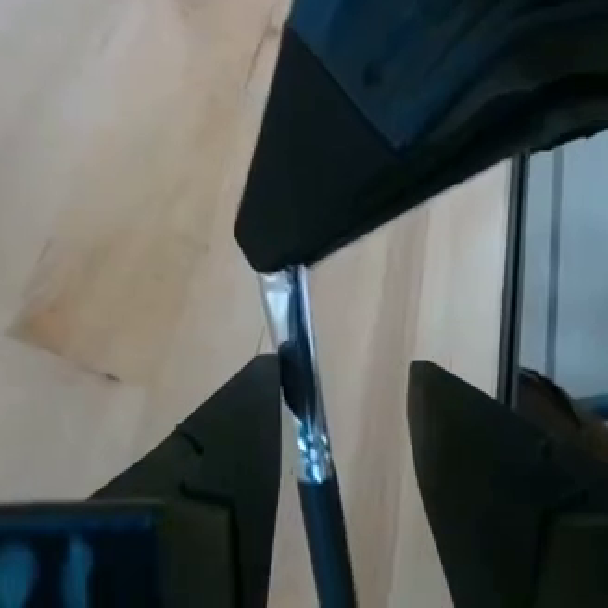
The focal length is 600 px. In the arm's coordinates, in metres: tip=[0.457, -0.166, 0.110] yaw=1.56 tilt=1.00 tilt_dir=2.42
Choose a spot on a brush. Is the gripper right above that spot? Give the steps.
Brush: at (321, 499)
Where the gripper would land: (114, 424)
Gap right in the picture ≈ -0.002 m
Gap up in the picture ≈ -0.020 m
Picture right, in the arm's axes = (cos(yaw), sin(yaw)) = (cos(1.56), sin(1.56)) = (0.011, 1.000)
Picture up, in the arm's axes = (-sin(yaw), cos(yaw)) = (-1.000, 0.011)
Move = gap right × picture right + gap up × picture up = -0.002 × (0.011, 1.000) + (-0.020) × (-1.000, 0.011) = (0.020, -0.002) m
New position = tip + move = (0.457, -0.166) + (0.020, -0.002) = (0.477, -0.168) m
Length of the move = √(0.020² + (-0.002)²) = 0.02010 m
Lined up (within 0.02 m)? 0.02010 ≥ 0.02, so no
